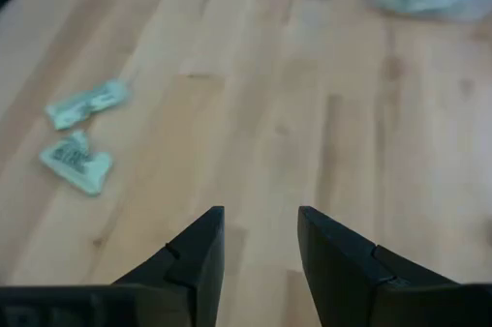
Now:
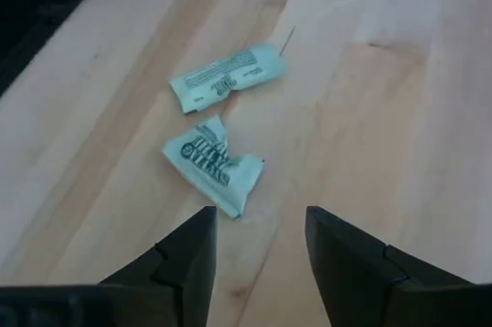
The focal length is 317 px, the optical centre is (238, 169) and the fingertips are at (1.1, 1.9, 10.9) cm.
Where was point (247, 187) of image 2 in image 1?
[100, 173]
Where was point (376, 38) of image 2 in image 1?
[193, 71]
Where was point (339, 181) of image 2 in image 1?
[164, 166]
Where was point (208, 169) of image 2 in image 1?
[73, 165]
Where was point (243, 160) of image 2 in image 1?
[98, 156]
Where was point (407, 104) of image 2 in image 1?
[209, 113]
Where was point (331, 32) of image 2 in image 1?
[164, 69]
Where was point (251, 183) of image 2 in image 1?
[103, 171]
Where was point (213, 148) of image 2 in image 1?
[77, 151]
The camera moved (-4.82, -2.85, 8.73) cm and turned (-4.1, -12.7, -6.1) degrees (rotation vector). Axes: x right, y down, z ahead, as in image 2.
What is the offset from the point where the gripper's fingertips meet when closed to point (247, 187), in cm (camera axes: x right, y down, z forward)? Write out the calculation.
In image 1: (100, 173)
Lens distortion: small
Corrected for the turn = (100, 173) rotated by (4.1, 12.7, 6.1) degrees = (178, 141)
Disparity in x = 178 − 247 = -69 px
Pixels from centre = 178 − 238 = -60 px
Depth = (focal length × move right − pixels from centre × move ahead) ÷ disparity = (317 × (-4.82) − (-60) × 8.73) ÷ (-69) = (-1527.94 − (-523.8)) ÷ (-69) = -1004.14 ÷ (-69) = 14.6 cm
Right of the camera = (x − centre x) × depth ÷ focal length = (247 − 238) × 14.6 ÷ 317 = 0.4 cm
Down from the camera = (y − centre y) × depth ÷ focal length = (187 − 169) × 14.6 ÷ 317 = 0.8 cm
From the fingertips = (right, down, depth) − fingertips = (0.4, 0.8, 14.6) − (1.1, 1.9, 10.9) = (-0.7, -1.1, 3.7) cm
Is that point where the fingertips would close? no
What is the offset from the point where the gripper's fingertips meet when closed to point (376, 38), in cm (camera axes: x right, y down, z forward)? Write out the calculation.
In image 1: (193, 71)
Lens distortion: small
Corrected for the turn = (193, 71) rotated by (4.1, 12.7, 6.1) degrees = (275, 45)
Disparity in x = 275 − 376 = -101 px
Pixels from centre = 275 − 238 = 37 px
Depth = (focal length × move right − pixels from centre × move ahead) ÷ disparity = (317 × (-4.82) − 37 × 8.73) ÷ (-101) = (-1527.94 − 323.01) ÷ (-101) = -1850.95 ÷ (-101) = 18.3 cm
Right of the camera ≈ 8.1 cm
Down from the camera ≈ -7.7 cm
From the fingertips = (right, down, depth) − fingertips = (8.1, -7.7, 18.3) − (1.1, 1.9, 10.9) = (7.0, -9.6, 7.4) cm
Is that point where the fingertips would close? no
